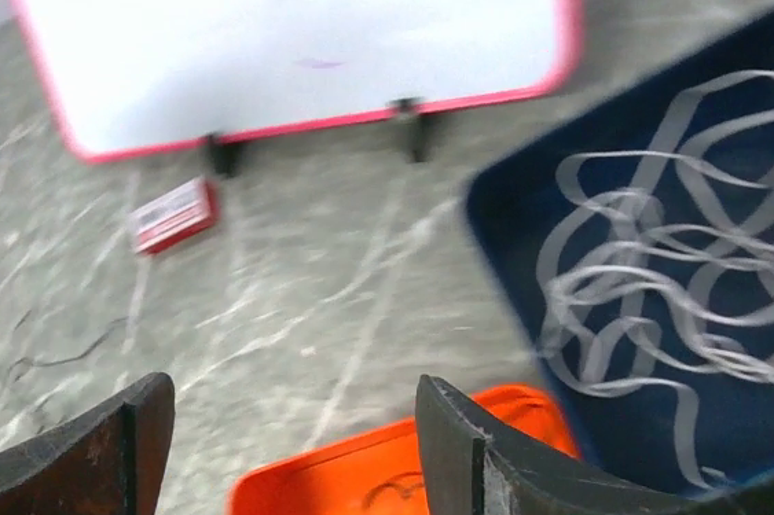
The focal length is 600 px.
Along the line the hand is pointing, how far ahead of the fingertips does the whiteboard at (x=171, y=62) lie?
[A] 58 centimetres
[B] 99 centimetres
[C] 169 centimetres
[D] 34 centimetres

D

Is the whiteboard found on the right side of the jaws from the camera's view?
[A] No
[B] Yes

A

how far do I still have to push forward to be even with the dark blue plastic tray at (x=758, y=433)
[A] 10 centimetres
[B] 5 centimetres

B

Side offset from my fingertips to the dark blue plastic tray?
[A] 21 centimetres right
[B] 21 centimetres left

A

